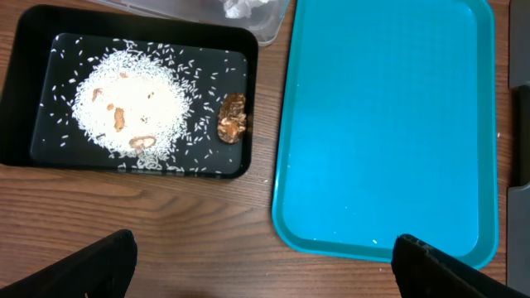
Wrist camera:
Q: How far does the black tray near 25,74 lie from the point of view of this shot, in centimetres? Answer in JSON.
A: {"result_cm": 30.1}
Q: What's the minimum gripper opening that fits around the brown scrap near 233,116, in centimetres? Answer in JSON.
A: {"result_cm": 3.2}
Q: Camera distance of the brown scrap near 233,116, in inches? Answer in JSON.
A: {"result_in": 12.7}
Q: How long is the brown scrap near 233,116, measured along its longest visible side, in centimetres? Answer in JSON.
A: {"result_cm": 6.0}
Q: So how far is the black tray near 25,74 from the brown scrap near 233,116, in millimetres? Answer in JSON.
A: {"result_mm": 238}
